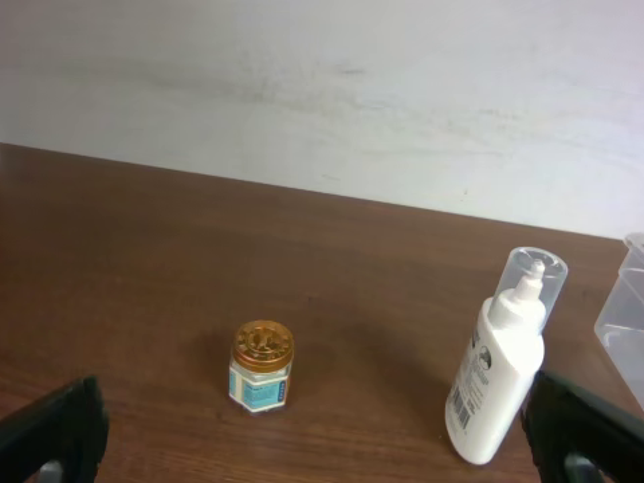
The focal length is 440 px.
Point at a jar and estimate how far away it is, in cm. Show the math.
Location: (263, 344)
Edges: (254, 412), (267, 321)
Apparent size = sqrt((267 - 254)^2 + (412 - 321)^2) = 92 px
Real size ≈ 6.0 cm
Distance = focal length * real size / apparent size = 440 * 6.0 / 92 = 28.7 cm
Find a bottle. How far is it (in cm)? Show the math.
Location: (502, 361)
Edges: (470, 343), (538, 368)
Apparent size = sqrt((538 - 470)^2 + (368 - 343)^2) = 72 px
Real size ≈ 3.8 cm
Distance = focal length * real size / apparent size = 440 * 3.8 / 72 = 23.2 cm
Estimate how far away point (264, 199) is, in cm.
59.9
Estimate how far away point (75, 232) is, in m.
0.468
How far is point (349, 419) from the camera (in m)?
0.298
